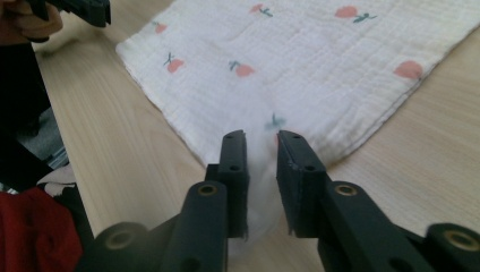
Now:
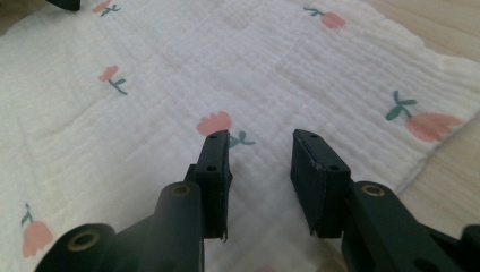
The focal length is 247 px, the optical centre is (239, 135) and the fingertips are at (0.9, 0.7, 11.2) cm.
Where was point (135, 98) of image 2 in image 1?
[278, 18]
